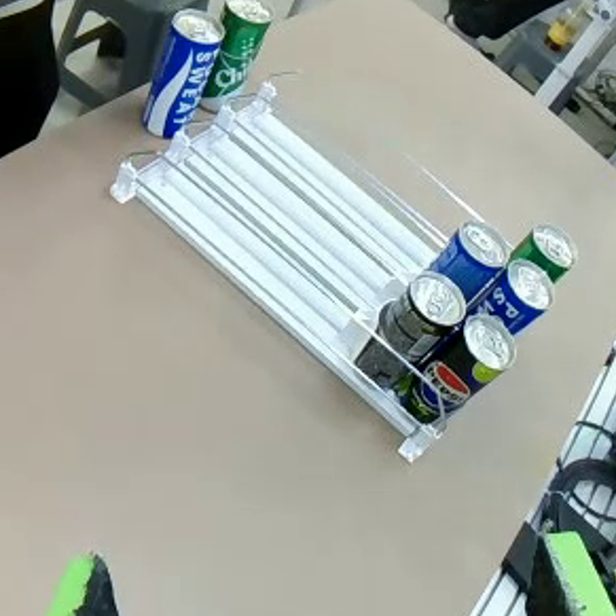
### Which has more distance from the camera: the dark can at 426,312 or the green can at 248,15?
The green can

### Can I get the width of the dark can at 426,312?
Roughly 5.3 cm

